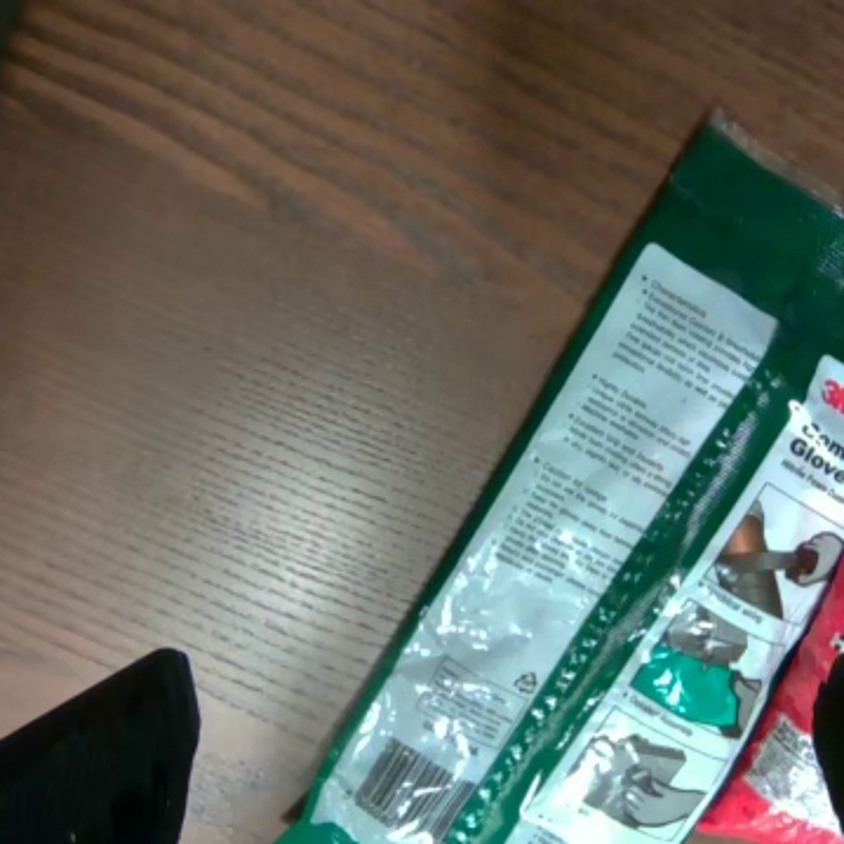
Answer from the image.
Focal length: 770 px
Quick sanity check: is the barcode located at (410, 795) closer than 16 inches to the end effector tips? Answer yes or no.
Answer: Yes.
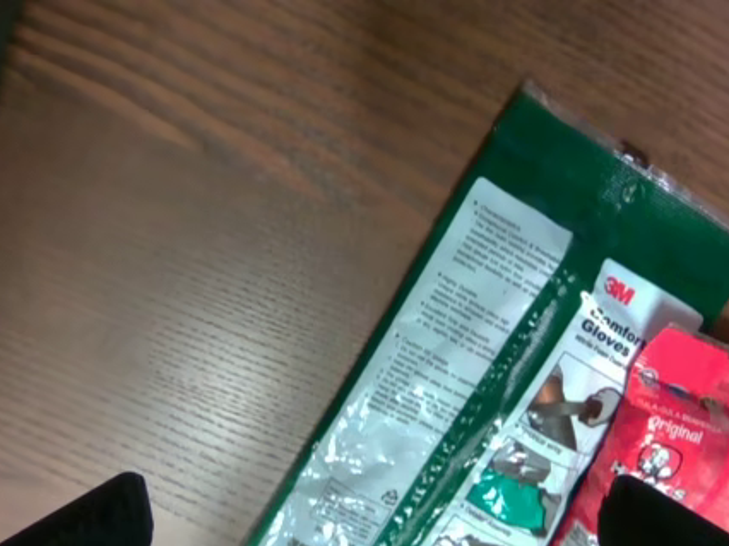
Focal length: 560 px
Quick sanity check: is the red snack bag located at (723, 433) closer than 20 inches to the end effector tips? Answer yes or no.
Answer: Yes.
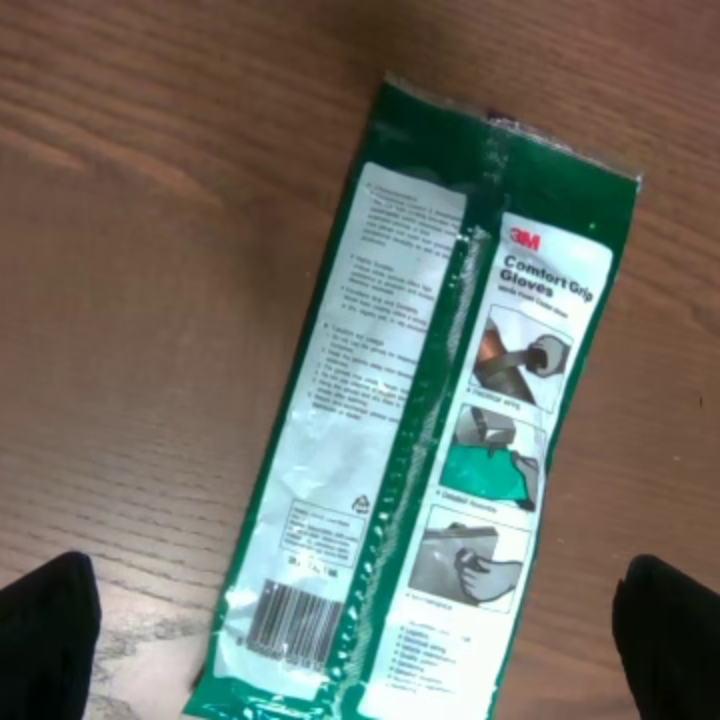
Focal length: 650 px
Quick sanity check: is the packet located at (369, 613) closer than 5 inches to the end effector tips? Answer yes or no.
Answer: No.
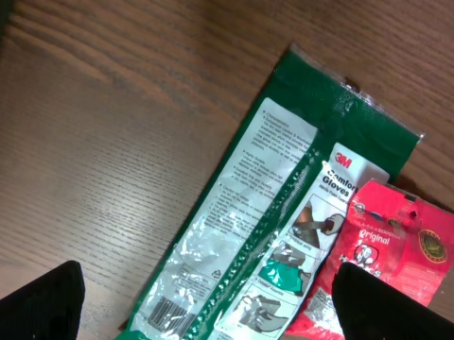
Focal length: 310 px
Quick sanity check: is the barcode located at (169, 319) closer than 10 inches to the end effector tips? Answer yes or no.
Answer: Yes.
